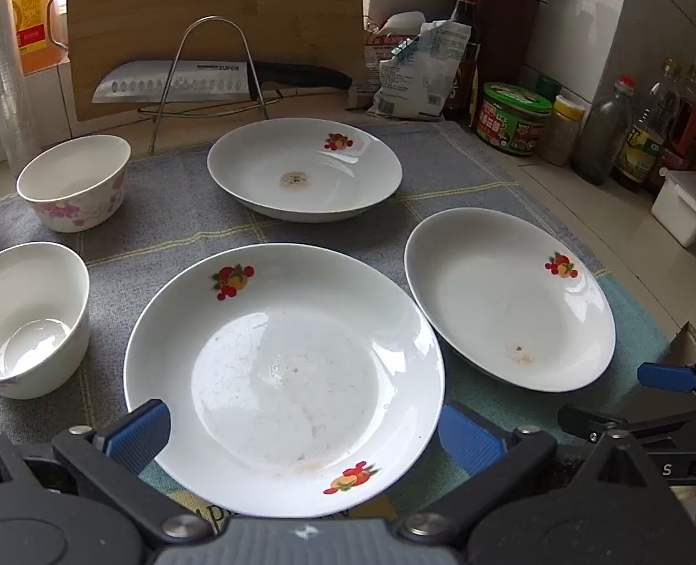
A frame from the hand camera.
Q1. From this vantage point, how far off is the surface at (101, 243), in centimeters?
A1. ~30.2 cm.

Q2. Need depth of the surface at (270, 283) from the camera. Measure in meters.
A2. ~0.279 m.

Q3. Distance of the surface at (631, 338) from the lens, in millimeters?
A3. ~319 mm.

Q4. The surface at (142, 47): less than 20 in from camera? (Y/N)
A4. Y.

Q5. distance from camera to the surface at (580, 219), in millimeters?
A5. ~448 mm.

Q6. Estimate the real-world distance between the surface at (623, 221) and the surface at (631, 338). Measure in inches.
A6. ~9.4 in.

